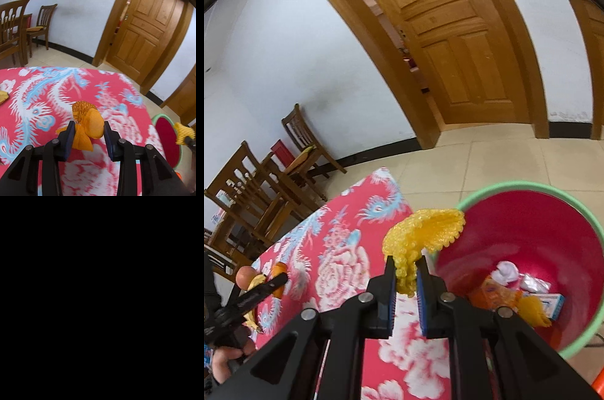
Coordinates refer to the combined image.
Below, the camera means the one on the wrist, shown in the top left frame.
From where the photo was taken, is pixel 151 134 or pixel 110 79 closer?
pixel 151 134

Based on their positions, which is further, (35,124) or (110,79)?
(110,79)

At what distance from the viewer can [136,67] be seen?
1410mm

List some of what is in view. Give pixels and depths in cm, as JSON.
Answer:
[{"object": "red floral tablecloth", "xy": [63, 84], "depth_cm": 22.6}, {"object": "curled orange citrus peel", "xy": [89, 122], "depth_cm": 10.8}]

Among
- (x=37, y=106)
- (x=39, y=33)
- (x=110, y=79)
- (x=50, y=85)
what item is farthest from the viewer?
(x=39, y=33)

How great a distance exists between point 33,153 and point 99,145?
0.13 meters

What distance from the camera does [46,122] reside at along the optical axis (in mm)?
150

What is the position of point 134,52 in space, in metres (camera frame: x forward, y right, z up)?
(1.296, 0.600, 0.733)

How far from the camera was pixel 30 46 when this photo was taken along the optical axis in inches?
39.16

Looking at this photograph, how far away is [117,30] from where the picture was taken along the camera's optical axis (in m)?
1.26

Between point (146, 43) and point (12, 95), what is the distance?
157.9 cm

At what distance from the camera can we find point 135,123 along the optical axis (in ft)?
0.73

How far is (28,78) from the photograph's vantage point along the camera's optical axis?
196mm

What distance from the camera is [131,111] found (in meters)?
0.24

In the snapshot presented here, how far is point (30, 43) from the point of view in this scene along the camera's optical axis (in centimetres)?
95.4

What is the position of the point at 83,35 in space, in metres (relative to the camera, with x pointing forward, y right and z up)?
(1.148, -0.189, 0.929)

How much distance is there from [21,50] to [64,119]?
1075 millimetres

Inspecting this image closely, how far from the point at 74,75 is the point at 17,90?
168 mm
